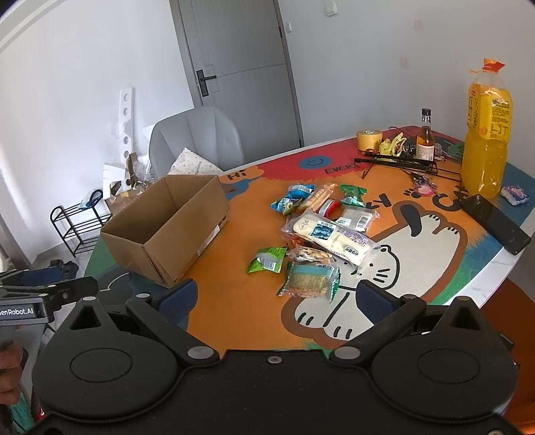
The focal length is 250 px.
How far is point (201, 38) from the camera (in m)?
1.560
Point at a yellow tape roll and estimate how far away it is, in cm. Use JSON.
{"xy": [370, 139], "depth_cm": 65.9}
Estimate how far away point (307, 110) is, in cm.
195.9
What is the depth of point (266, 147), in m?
2.248
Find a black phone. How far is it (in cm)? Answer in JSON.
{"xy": [489, 216], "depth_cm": 34.5}
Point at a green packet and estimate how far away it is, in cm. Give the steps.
Position in the image: (268, 259)
Endpoints: (266, 248), (266, 270)
Size in pixels = 270 - 248 = 22 px
Real size: about 3.4 cm
Depth = focal length * real size / size in pixels = 250 * 3.4 / 22 = 38.6 cm
